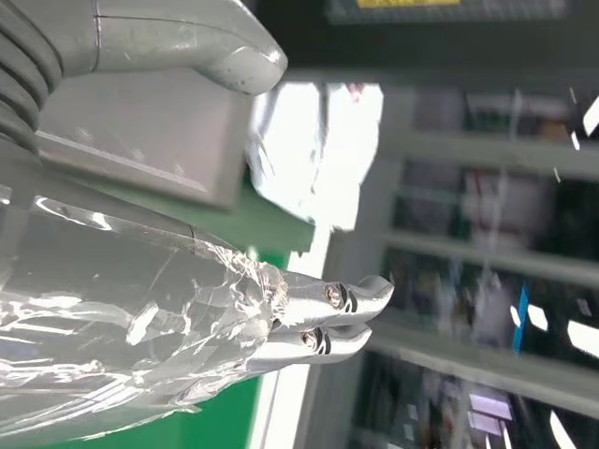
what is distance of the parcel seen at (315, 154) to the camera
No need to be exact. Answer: The camera is 55 cm from the parcel seen at (315, 154).
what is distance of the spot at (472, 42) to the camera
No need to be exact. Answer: The camera is 34 cm from the spot at (472, 42).
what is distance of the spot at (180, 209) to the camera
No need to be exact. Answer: The camera is 40 cm from the spot at (180, 209).
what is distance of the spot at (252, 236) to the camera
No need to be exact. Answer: The camera is 56 cm from the spot at (252, 236).
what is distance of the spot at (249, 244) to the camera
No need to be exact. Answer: The camera is 57 cm from the spot at (249, 244).
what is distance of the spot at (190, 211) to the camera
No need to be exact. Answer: The camera is 41 cm from the spot at (190, 211).
